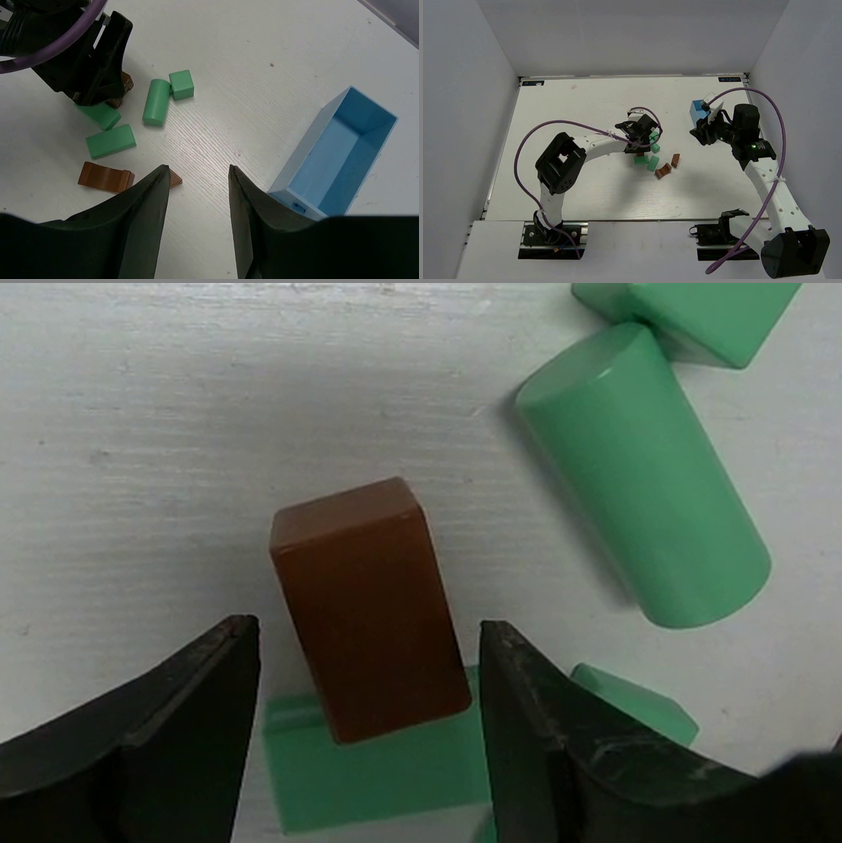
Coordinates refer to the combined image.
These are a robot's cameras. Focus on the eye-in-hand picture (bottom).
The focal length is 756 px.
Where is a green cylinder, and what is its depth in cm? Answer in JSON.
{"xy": [641, 473], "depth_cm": 14.4}
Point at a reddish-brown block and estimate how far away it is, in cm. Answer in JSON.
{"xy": [371, 611], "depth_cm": 14.2}
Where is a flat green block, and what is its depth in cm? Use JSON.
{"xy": [371, 784], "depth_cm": 17.2}
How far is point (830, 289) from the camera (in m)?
0.166
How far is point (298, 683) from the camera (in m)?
0.179
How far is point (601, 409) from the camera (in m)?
0.140
